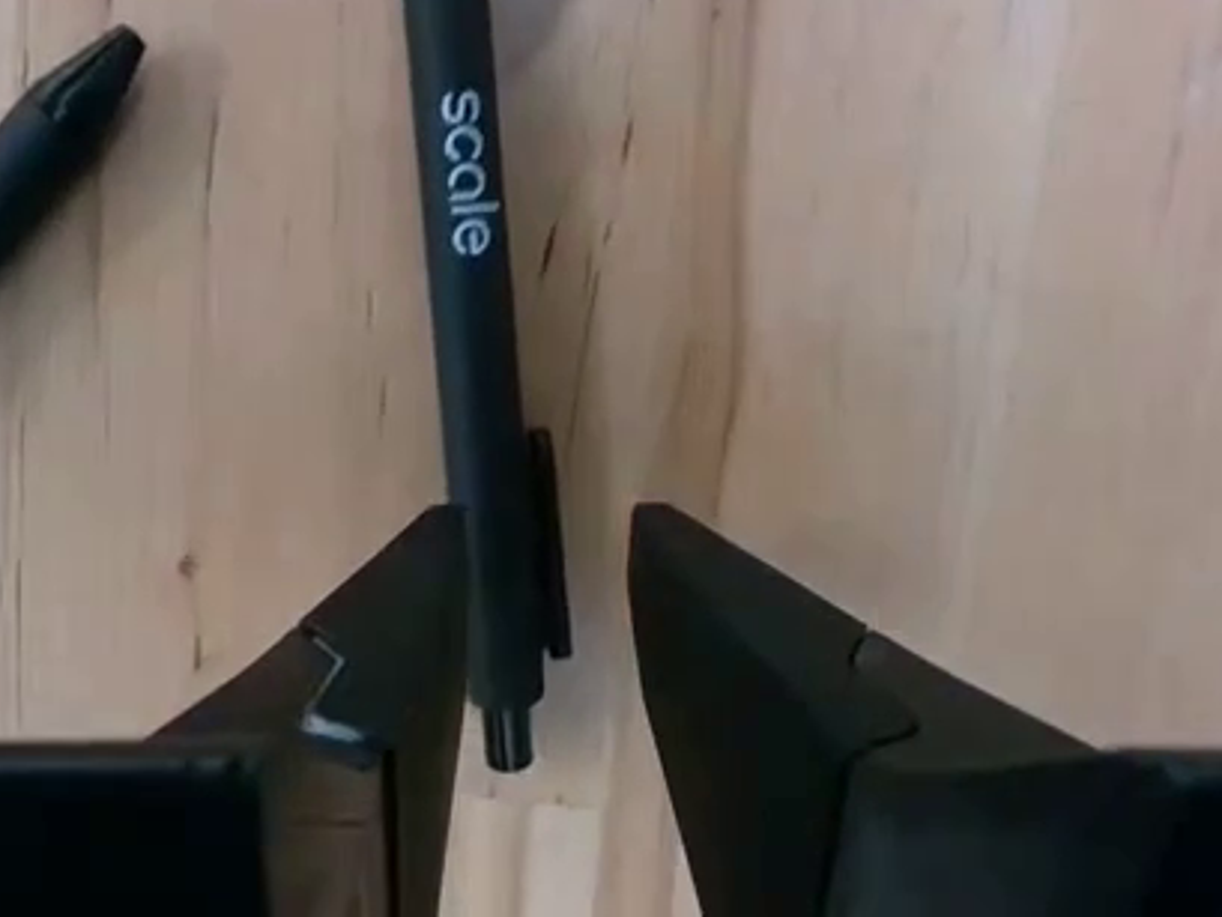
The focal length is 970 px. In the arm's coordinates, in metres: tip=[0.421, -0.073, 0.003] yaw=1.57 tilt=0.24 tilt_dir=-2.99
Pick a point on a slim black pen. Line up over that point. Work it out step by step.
Slim black pen: at (503, 488)
Where the gripper would land: (564, 536)
Gap right in the image ≈ -0.008 m
Gap up in the image ≈ 0.008 m
Image right, in the arm's axes = (cos(yaw), sin(yaw)) = (cos(1.57), sin(1.57)) = (0.001, 1.000)
Image up, in the arm's axes = (-sin(yaw), cos(yaw)) = (-1.000, 0.001)
Move = gap right × image right + gap up × image up = -0.008 × (0.001, 1.000) + 0.008 × (-1.000, 0.001) = (-0.008, -0.008) m
Goal = tip + move = (0.421, -0.073) + (-0.008, -0.008) = (0.413, -0.081) m
Length of the move = √((-0.008)² + (-0.008)²) = 0.011 m
Lined up to begin with (within 0.02 m)? 0.011 < 0.02, so yes
